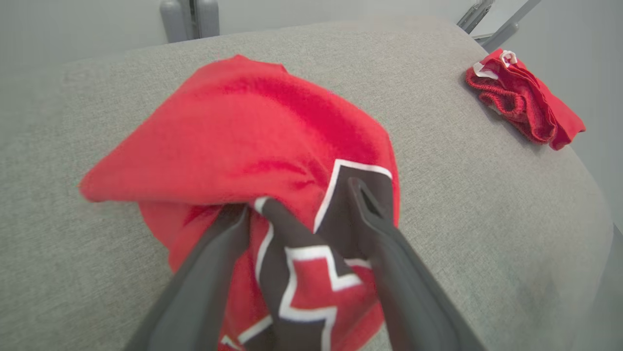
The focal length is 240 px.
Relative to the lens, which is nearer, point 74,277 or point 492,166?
point 74,277

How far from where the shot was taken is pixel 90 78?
0.664 feet

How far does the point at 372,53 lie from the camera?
1.008 ft

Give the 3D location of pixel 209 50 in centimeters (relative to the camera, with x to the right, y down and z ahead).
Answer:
(-10.6, -12.7, 24.9)

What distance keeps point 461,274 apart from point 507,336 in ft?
0.221

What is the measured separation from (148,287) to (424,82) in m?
0.347

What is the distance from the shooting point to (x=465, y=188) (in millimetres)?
242

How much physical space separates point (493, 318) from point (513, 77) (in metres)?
0.278

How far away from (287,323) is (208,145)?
0.070 metres

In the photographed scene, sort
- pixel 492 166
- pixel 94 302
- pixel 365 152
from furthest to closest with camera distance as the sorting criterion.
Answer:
1. pixel 492 166
2. pixel 94 302
3. pixel 365 152

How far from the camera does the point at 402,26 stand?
0.368 m

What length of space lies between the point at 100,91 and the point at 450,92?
1.260ft

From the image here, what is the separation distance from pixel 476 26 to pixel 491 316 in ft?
4.102

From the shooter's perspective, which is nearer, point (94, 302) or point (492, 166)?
point (94, 302)

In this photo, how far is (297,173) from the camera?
0.098 metres

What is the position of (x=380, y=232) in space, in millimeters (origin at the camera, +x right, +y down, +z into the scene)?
(22, 20, 76)

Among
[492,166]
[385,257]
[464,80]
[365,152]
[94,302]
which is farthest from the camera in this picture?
[464,80]

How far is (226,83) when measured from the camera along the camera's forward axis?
0.114m

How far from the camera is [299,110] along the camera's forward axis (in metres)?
0.113

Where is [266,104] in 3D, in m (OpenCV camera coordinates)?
(-0.020, -0.030, 0.109)

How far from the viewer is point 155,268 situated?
0.478 feet

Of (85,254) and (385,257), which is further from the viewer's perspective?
(85,254)

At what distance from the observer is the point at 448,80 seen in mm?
322
